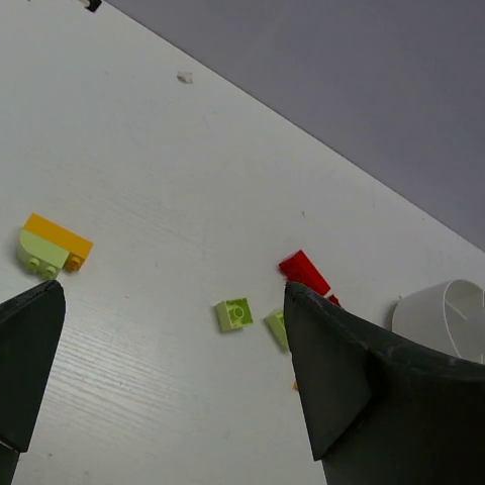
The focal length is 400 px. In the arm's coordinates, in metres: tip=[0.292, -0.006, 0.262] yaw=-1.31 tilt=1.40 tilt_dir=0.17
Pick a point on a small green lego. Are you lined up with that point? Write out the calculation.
Small green lego: at (232, 312)
Spot straight below the gripper: (47, 386)
Gap right in the image ~ 0.179 m
Gap up in the image ~ 0.088 m
Image right, in the arm's axes = (cos(yaw), sin(yaw)) = (cos(-1.31), sin(-1.31)) = (0.258, -0.966)
Image up, in the arm's axes = (-sin(yaw), cos(yaw)) = (0.966, 0.258)
Move = gap right * image right + gap up * image up = 0.179 * (0.258, -0.966) + 0.088 * (0.966, 0.258) = (0.131, -0.150) m
New position = tip + move = (0.292, -0.006) + (0.131, -0.150) = (0.423, -0.156) m
Length of the move = sqrt(0.131**2 + (-0.150)**2) = 0.199 m
Lined up (within 0.02 m)? 0.199 >= 0.02, so no
